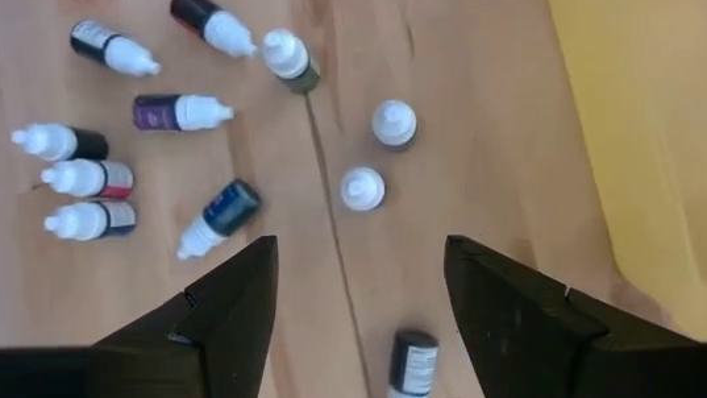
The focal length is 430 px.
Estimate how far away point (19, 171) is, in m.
0.24
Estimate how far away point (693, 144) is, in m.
0.18
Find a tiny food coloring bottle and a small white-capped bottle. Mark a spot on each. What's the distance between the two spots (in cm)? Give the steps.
Tiny food coloring bottle: at (233, 207), depth: about 19.8 cm
Small white-capped bottle: at (99, 44), depth: about 21.4 cm
Gap across the image: about 10.8 cm
Depth gap = 21.4 - 19.8 = 1.6 cm
Straight-line distance = sqrt(gap across the image^2 + depth gap^2) = sqrt(10.8^2 + 1.6^2) = 10.9 cm
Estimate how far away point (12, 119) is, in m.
0.24
